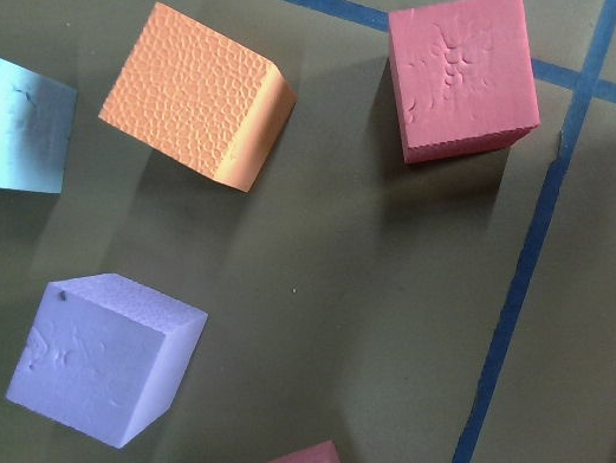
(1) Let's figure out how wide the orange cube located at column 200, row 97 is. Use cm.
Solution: 7.9 centimeters
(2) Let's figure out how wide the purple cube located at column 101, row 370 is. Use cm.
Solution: 7.8 centimeters
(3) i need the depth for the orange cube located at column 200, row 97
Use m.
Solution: 0.247 meters
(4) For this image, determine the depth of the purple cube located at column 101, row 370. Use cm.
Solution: 25.4 centimeters
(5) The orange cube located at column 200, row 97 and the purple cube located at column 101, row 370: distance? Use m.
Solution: 0.134 meters
